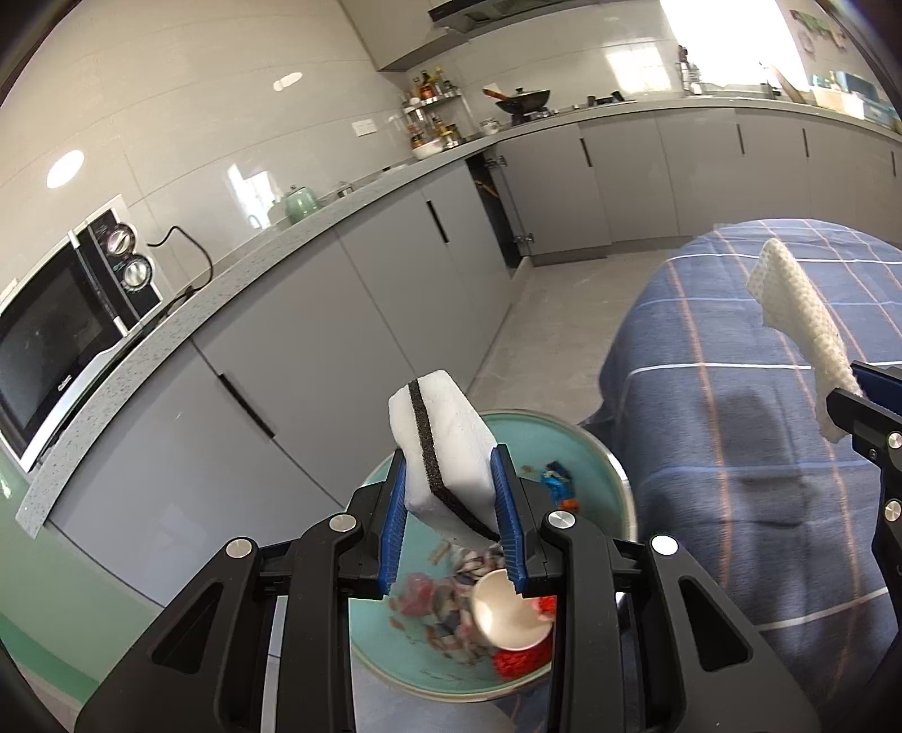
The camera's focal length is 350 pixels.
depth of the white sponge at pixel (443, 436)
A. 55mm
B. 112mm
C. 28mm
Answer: B
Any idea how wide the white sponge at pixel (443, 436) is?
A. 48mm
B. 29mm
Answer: B
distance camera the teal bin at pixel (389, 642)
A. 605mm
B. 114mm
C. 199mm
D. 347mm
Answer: C
